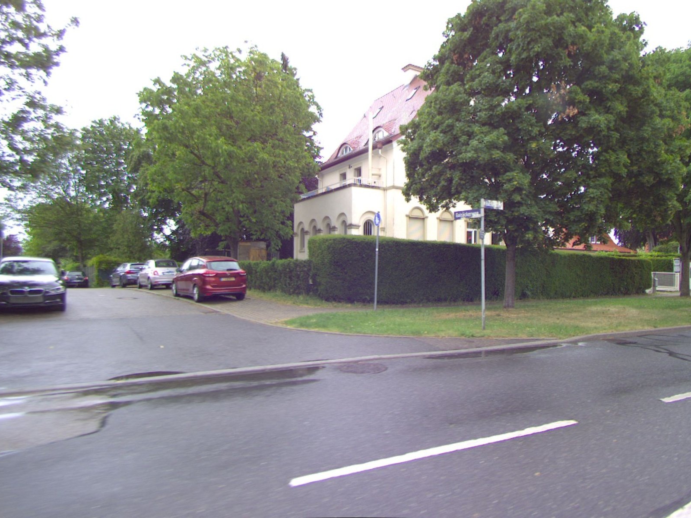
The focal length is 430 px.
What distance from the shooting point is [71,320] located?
1110 centimetres

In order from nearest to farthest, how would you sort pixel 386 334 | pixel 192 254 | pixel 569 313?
pixel 386 334, pixel 569 313, pixel 192 254

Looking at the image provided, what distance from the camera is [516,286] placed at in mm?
19240

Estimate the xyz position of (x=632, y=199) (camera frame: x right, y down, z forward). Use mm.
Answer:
(9602, -1909, 13897)

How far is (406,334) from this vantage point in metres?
9.45

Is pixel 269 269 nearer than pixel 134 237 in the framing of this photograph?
Yes

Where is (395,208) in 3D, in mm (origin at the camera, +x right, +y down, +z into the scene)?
(3006, -2929, 25483)

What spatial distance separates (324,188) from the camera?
28119mm

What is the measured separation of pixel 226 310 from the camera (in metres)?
13.5

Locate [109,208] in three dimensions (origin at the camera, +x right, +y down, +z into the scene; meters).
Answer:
(-23.93, -4.94, 44.13)

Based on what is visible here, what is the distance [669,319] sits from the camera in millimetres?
11219

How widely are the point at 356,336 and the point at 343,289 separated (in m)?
5.99

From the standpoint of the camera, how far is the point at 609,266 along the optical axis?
24092mm

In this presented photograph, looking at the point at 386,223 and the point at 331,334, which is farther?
the point at 386,223

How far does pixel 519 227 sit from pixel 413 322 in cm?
387

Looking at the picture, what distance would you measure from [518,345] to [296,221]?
24.2 meters

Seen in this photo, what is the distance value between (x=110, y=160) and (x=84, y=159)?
7.55 feet

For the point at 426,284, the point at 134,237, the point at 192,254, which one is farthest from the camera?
the point at 192,254

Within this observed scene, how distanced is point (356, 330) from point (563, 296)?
1398 centimetres

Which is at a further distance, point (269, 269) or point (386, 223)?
point (386, 223)

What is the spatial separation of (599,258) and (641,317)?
43.3 ft

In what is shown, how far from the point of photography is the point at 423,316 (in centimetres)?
1179

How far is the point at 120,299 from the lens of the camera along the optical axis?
16165 millimetres
